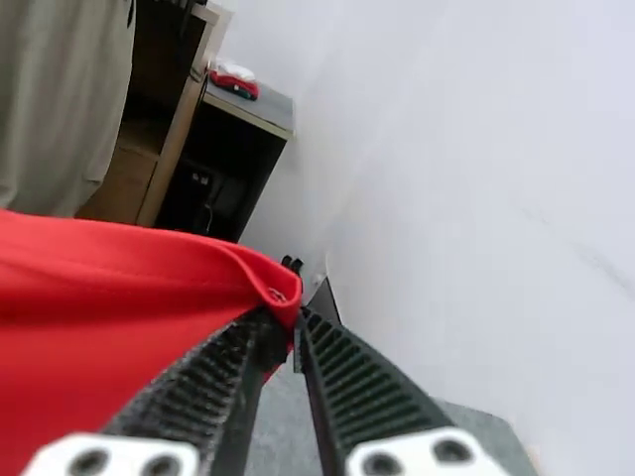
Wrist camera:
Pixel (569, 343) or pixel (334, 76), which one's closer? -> pixel (569, 343)
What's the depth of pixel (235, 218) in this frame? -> 1.51 meters
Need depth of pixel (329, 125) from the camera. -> 1.42 meters
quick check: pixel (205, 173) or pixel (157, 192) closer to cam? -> pixel (157, 192)
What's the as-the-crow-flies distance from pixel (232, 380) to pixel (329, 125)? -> 1.37 meters
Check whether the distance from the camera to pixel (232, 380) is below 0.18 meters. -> yep
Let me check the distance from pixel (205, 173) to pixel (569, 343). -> 1.09 meters
